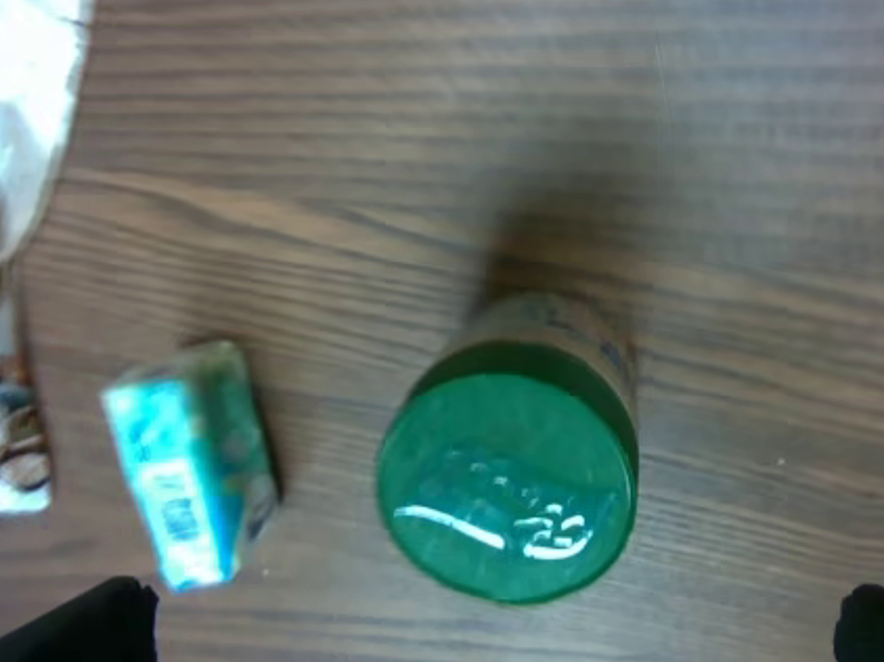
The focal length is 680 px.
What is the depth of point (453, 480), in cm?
16.5
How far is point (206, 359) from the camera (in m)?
0.240
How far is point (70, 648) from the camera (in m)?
0.077
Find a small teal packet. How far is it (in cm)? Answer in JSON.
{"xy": [181, 413], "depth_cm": 21.7}
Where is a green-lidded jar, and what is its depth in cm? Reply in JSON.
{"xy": [507, 453], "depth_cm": 16.0}
